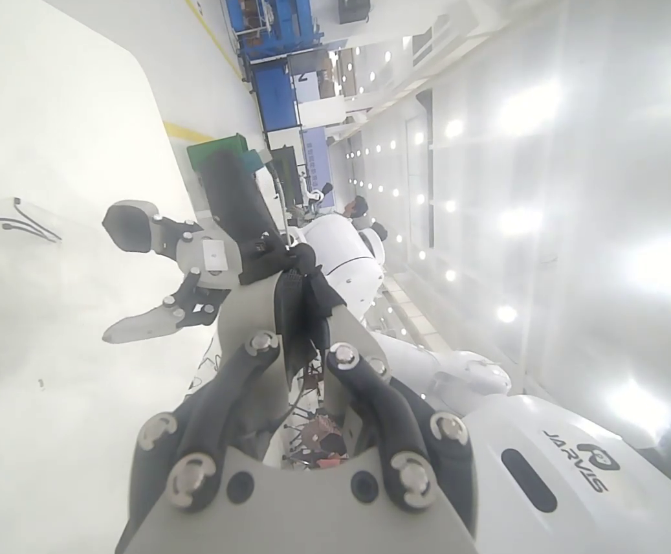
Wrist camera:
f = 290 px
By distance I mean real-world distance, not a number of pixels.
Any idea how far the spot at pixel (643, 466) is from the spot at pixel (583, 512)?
about 10.5 cm
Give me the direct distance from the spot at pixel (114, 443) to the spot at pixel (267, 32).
about 691.7 cm
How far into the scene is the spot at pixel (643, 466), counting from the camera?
about 34.2 cm
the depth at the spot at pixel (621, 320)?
about 405.4 cm
